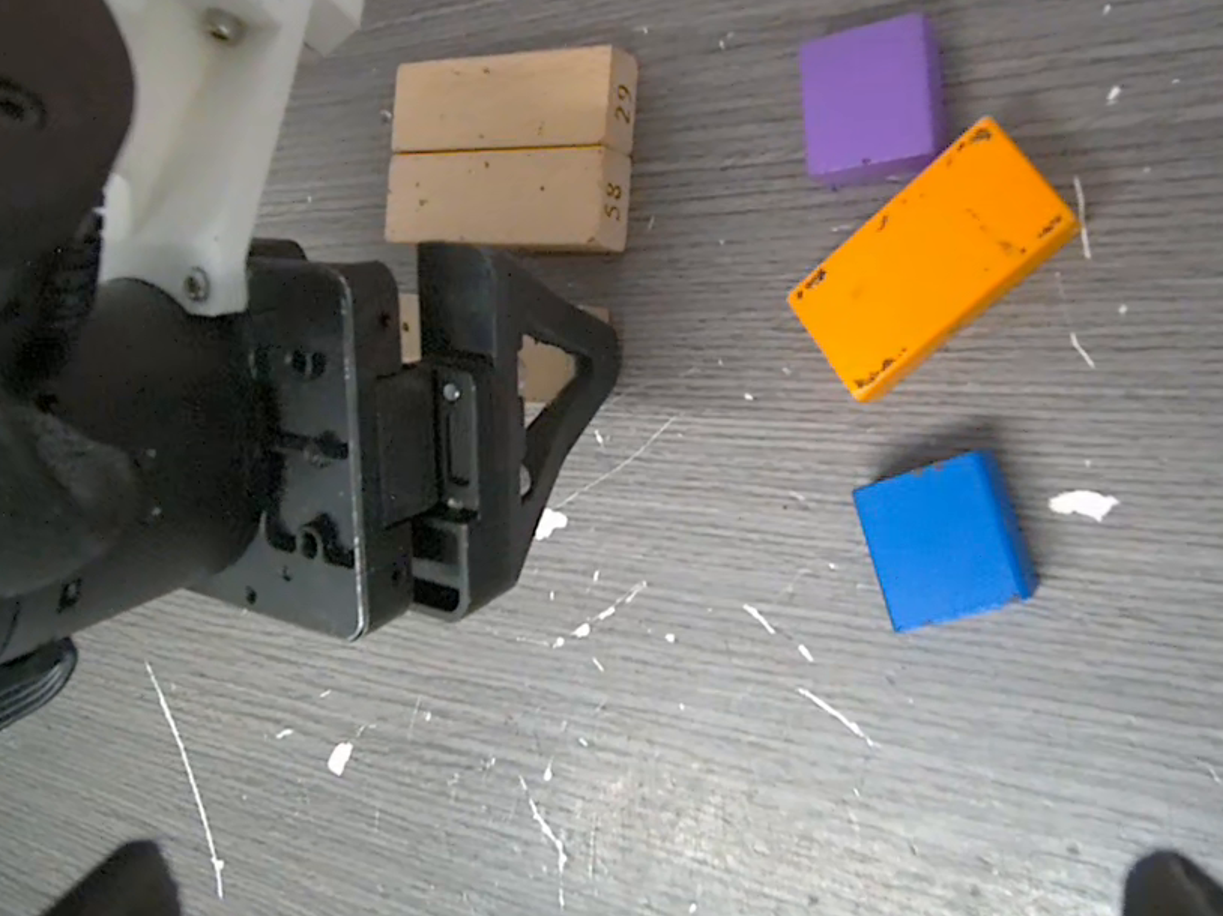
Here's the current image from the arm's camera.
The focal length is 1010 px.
[request] Scanning upward from the bottom edge of the image, which of the blue cube at pixel x=944, y=538 or the purple cube at pixel x=872, y=95 do you hit last?
[reply] the purple cube
[request] Trimming the picture strip by strip from its top, does the orange brick at pixel x=936, y=257 survive longer than the purple cube at pixel x=872, y=95?
[reply] yes
[request] To push the orange brick at pixel x=936, y=257 off the farther of the photo's left and right edges, which side of it do I poke, left or right?
[reply] right
